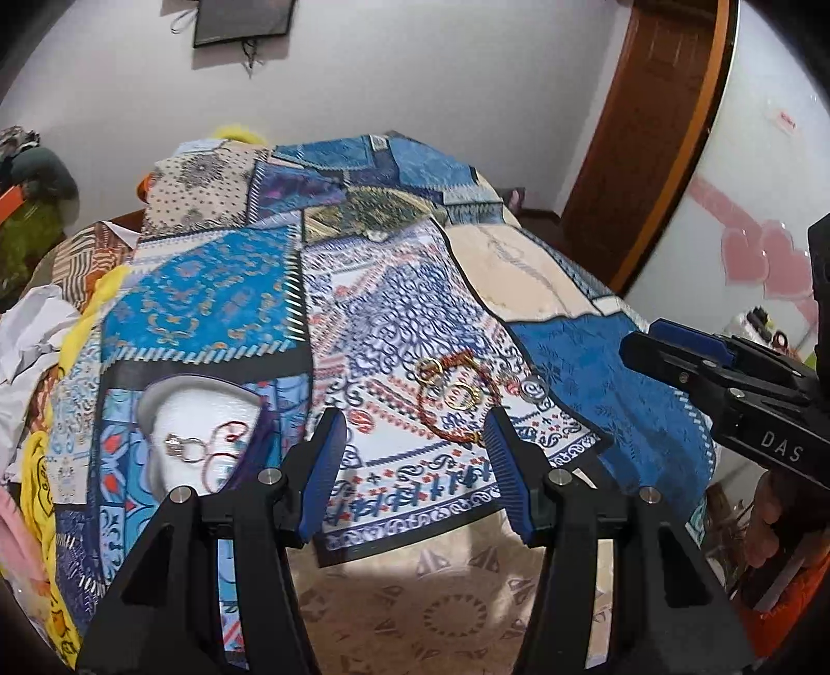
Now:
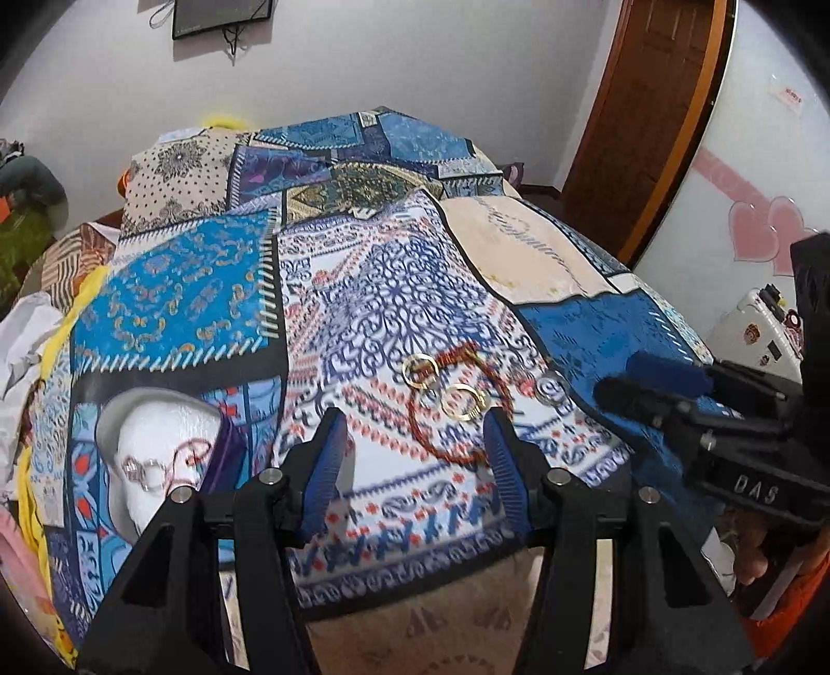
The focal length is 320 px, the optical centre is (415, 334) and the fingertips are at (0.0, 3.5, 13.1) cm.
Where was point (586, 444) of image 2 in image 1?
[560, 432]
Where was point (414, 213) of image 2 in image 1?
[424, 240]
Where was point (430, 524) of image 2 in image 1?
[434, 485]
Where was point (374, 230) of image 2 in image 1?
[388, 253]
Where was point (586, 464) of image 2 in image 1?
[560, 447]
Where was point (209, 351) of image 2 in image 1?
[241, 349]
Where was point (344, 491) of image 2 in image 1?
[366, 461]
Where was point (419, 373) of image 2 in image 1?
[427, 372]
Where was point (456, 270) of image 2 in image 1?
[458, 291]
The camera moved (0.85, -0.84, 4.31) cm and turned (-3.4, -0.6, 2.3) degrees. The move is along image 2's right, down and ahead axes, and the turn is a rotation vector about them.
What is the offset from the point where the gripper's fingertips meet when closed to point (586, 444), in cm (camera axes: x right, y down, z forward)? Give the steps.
Same point in image 1: (560, 432)
Lens distortion: too large to triangulate
Estimated depth ≈ 13.8 cm
Right of the camera ≈ 8.6 cm
Down from the camera ≈ 5.5 cm
From the fingertips = (right, down, depth) - fingertips = (8.6, 5.5, 13.8) - (0.0, 3.5, 13.1) = (8.6, 2.0, 0.7) cm
If I closed now, would that point be between the fingertips? no
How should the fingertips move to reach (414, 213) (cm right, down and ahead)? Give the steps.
Same point in image 1: (424, 240)
Lens distortion: small
Corrected for the turn = (424, 240) rotated by (3.4, 0.6, -2.3) degrees = (423, 219)
Disparity in x = 423 - 414 = 9 px, too small to triangulate
Estimated depth ≈ 27.0 cm
Right of the camera ≈ -0.1 cm
Down from the camera ≈ -10.8 cm
From the fingertips = (right, down, depth) - fingertips = (-0.1, -10.8, 27.0) - (0.0, 3.5, 13.1) = (-0.1, -14.3, 13.9) cm
If I closed now, would that point be between the fingertips? no
